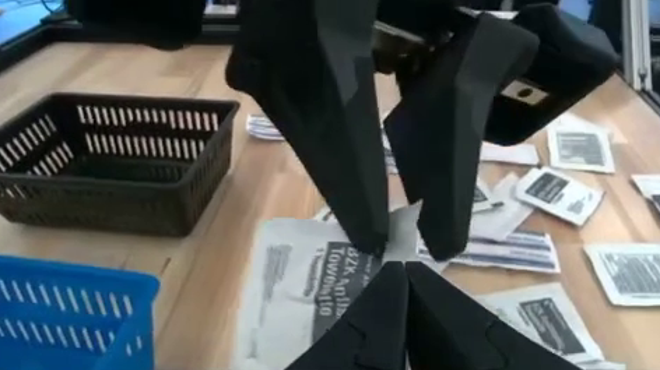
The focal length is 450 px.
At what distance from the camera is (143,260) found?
0.292 meters

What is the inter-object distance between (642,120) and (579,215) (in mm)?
192

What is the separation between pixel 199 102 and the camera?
0.350 m

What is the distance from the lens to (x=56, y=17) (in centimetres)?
66.1

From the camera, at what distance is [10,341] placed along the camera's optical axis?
0.240 m

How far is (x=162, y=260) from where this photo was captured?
0.954 ft

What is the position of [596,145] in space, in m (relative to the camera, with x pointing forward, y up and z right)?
(0.374, 0.034, 0.230)

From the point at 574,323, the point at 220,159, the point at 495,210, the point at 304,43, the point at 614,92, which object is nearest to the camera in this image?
the point at 304,43

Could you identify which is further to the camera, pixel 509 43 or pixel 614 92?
pixel 614 92

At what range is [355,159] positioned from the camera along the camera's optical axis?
10.8 cm

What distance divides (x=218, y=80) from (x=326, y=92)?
44.5cm

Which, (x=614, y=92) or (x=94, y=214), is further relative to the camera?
(x=614, y=92)

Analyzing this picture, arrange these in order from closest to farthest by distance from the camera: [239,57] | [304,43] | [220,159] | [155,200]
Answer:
[304,43] → [239,57] → [155,200] → [220,159]

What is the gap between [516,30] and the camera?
14.8 centimetres

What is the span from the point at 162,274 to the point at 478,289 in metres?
0.190

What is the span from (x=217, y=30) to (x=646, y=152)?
20.56 inches

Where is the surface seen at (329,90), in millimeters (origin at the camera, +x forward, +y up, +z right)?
(111, 23, 0)

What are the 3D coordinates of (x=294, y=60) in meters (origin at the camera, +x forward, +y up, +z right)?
(0.118, 0.032, -0.009)

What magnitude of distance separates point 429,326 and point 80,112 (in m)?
0.375

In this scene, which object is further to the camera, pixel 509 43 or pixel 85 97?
pixel 85 97

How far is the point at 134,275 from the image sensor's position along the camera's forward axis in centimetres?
20.2

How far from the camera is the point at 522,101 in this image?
0.546 ft
